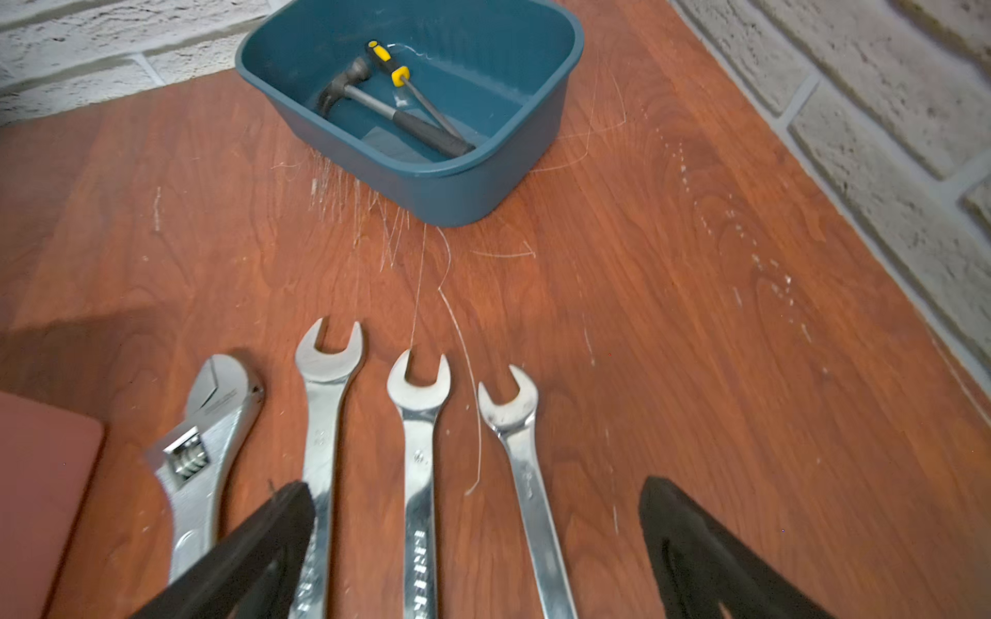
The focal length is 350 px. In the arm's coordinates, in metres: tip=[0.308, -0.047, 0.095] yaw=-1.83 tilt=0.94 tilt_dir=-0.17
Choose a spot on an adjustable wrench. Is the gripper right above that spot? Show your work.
Adjustable wrench: at (191, 458)
Spot straight below the gripper: (505, 501)
Error right in the picture ≈ -0.165 m
Error up in the picture ≈ 0.017 m
Picture right, in the arm's axes = (cos(yaw), sin(yaw)) = (cos(-1.83), sin(-1.83)) = (-0.256, -0.967)
Picture up, in the arm's axes = (-sin(yaw), cos(yaw)) = (0.967, -0.256)
Move = error right × picture right + error up × picture up = -0.165 × (-0.256, -0.967) + 0.017 × (0.967, -0.256) = (0.059, 0.155) m
Target = tip + move = (0.308, -0.047) + (0.059, 0.155) = (0.367, 0.108) m
Length of the move = √(0.059² + 0.155²) = 0.166 m
Lined up (within 0.02 m)? 0.166 ≥ 0.02, so no
